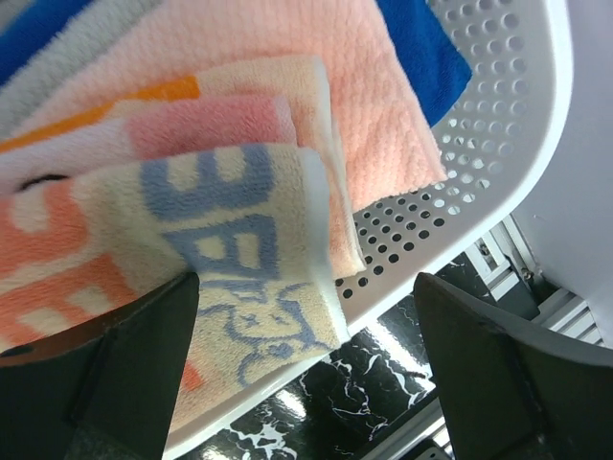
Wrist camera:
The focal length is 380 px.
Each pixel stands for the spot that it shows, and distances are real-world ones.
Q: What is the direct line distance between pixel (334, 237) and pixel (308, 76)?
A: Approx. 2.8 in
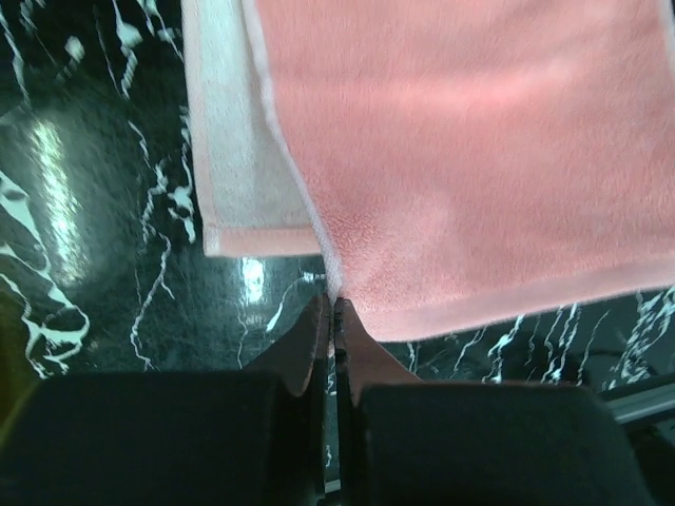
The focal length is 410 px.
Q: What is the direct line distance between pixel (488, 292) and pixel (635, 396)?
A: Approx. 12.9 in
